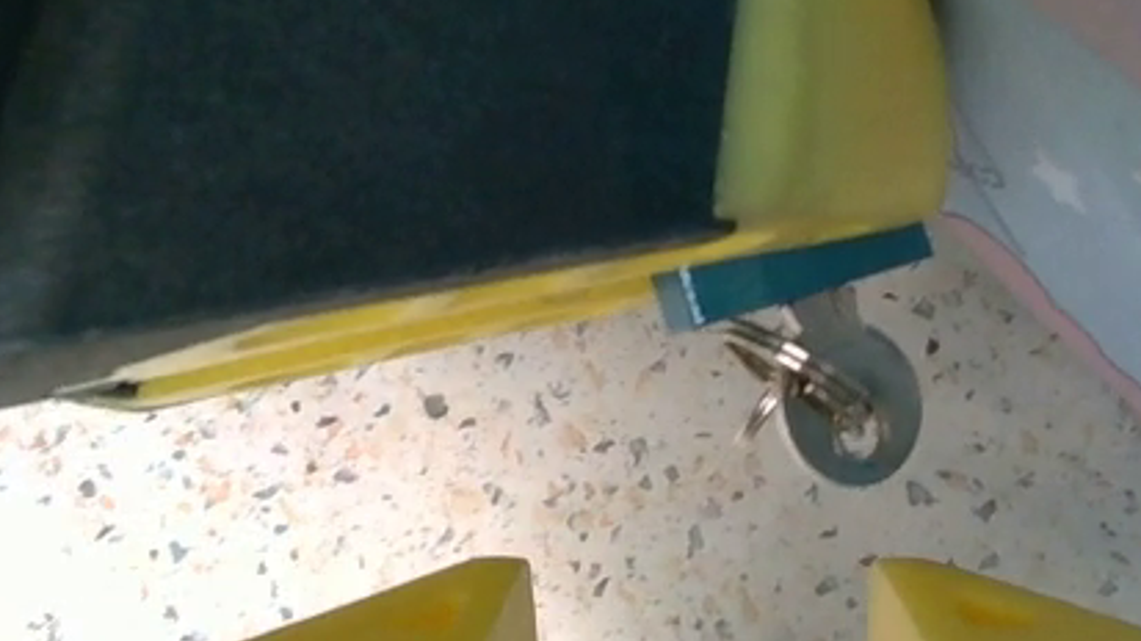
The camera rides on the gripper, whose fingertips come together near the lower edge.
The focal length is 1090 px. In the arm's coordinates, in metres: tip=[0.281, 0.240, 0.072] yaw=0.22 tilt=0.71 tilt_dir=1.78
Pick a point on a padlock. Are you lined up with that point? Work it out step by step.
Padlock: at (791, 277)
Going straight down, the gripper lands at: (693, 562)
Offset right in the image: about 0.007 m
Offset up in the image: about 0.027 m
Image right, in the arm's axes = (cos(yaw), sin(yaw)) = (cos(0.22), sin(0.22)) = (0.976, 0.218)
Image up, in the arm's axes = (-sin(yaw), cos(yaw)) = (-0.218, 0.976)
Move = offset right * image right + offset up * image up = 0.007 * (0.976, 0.218) + 0.027 * (-0.218, 0.976) = (0.001, 0.028) m
New position = tip + move = (0.281, 0.240) + (0.001, 0.028) = (0.282, 0.268) m
Length of the move = sqrt(0.001^2 + 0.028^2) = 0.028 m
Lined up (within 0.02 m)? 0.028 >= 0.02, so no
